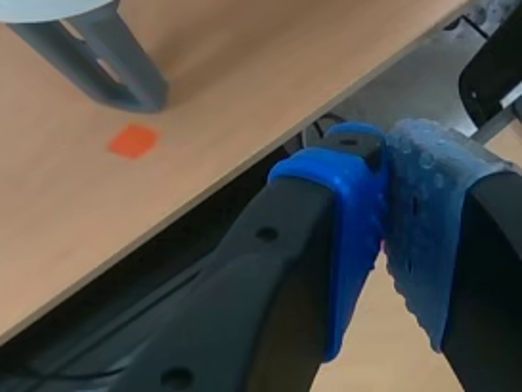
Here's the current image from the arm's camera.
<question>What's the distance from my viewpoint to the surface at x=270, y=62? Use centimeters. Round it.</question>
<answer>45 cm</answer>
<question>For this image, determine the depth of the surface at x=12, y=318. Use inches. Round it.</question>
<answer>18 in</answer>
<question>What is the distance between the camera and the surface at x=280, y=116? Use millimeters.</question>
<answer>446 mm</answer>
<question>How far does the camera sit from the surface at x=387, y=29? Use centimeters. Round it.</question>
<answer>45 cm</answer>
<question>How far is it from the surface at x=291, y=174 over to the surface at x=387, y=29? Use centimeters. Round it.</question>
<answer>36 cm</answer>
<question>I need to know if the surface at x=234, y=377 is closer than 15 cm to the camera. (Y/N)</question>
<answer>Y</answer>
